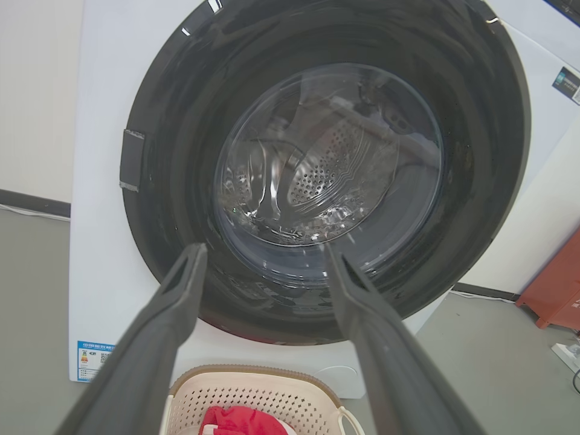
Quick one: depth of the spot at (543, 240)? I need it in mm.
about 1481 millimetres
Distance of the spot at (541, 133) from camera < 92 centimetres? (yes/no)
yes
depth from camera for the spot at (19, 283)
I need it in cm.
about 64.2 centimetres
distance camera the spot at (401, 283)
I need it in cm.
about 48.5 centimetres
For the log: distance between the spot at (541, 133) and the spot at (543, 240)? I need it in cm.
about 138.9 centimetres
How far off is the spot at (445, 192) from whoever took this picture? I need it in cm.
about 44.3 centimetres
